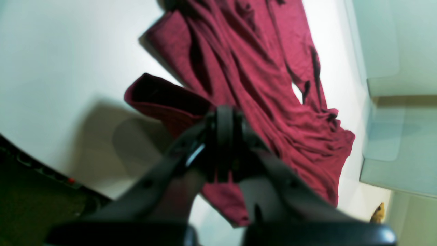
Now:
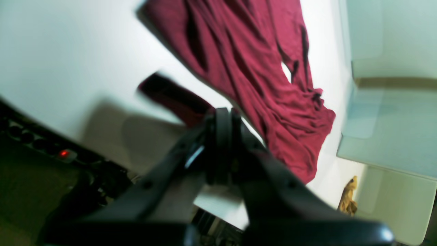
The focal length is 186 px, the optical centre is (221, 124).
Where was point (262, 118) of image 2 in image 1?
[273, 142]
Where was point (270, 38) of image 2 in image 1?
[279, 59]
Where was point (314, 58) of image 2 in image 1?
[327, 78]
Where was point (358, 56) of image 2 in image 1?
[374, 75]
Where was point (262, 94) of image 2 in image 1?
[271, 117]
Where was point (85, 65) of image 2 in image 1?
[85, 92]
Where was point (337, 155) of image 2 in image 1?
[360, 180]
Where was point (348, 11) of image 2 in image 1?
[358, 31]
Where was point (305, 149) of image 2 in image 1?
[323, 174]
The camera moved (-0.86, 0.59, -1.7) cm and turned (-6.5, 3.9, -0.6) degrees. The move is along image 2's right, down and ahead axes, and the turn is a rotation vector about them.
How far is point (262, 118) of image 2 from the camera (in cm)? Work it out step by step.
Same point in image 1: (273, 142)
Lens distortion: small
Without the rotation = (273, 142) rotated by (6.5, -3.9, 0.6) degrees = (259, 121)
Disparity in x = 259 - 262 = -3 px, too small to triangulate
Estimated depth ~ 37.2 cm
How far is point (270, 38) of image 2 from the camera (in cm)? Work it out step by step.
Same point in image 1: (279, 59)
Lens distortion: small
Without the rotation = (279, 59) rotated by (6.5, -3.9, 0.6) degrees = (269, 36)
Disparity in y = 36 - 38 = -2 px, too small to triangulate
Estimated depth ~ 34.8 cm
